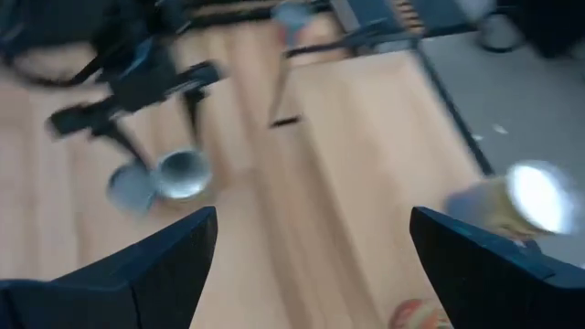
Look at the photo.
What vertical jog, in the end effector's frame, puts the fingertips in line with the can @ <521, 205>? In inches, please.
2.5 down
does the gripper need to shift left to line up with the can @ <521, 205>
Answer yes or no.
No.
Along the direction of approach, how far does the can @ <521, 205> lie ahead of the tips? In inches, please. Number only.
5.1
